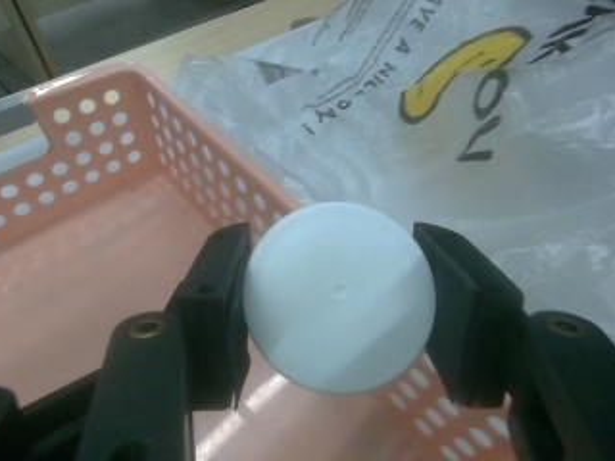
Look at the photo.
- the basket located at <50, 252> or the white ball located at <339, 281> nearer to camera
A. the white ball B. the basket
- A. the white ball
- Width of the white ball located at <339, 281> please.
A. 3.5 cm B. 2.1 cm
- A. 3.5 cm
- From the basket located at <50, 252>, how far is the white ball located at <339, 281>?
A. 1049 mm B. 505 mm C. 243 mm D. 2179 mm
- C. 243 mm
